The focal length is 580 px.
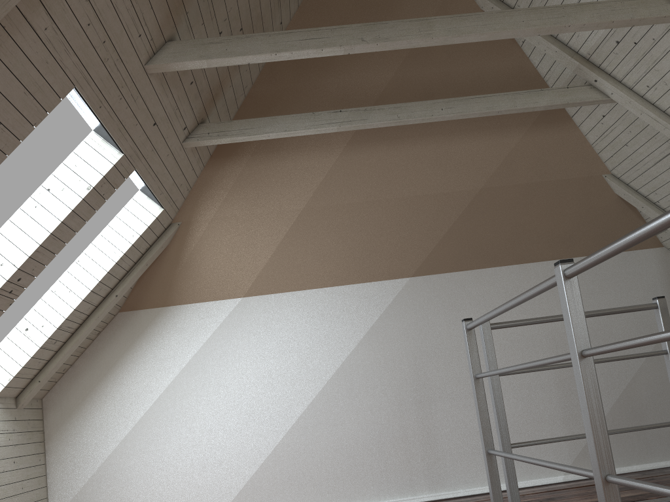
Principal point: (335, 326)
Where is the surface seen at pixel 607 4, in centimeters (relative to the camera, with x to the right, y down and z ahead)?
(103, -121, 217)

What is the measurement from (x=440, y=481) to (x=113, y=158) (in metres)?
2.37

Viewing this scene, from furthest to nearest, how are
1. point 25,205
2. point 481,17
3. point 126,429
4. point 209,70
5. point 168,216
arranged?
point 126,429 > point 168,216 > point 209,70 > point 25,205 > point 481,17

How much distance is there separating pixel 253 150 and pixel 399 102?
80 cm

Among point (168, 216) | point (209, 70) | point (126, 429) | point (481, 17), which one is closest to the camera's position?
point (481, 17)

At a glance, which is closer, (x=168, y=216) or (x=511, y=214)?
(x=168, y=216)

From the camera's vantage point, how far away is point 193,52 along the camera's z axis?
81.7 inches

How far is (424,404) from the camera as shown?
3.34 m

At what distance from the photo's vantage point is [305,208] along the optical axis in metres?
3.18

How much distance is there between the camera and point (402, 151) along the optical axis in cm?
310

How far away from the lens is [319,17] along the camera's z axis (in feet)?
9.04

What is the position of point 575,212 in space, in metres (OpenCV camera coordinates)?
(1.41, -0.66, 3.37)

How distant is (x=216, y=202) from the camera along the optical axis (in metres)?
3.12

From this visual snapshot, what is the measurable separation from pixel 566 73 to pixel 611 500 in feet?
8.02

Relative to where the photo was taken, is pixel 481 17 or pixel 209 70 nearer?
pixel 481 17

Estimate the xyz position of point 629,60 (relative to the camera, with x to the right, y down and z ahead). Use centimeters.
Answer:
(132, -119, 258)

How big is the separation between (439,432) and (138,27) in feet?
8.14

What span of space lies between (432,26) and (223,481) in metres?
2.48

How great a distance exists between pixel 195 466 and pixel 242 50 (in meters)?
2.18

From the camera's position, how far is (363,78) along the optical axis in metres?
2.90

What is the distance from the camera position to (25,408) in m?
3.07

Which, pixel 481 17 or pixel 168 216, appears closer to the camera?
pixel 481 17

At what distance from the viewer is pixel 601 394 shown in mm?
3392
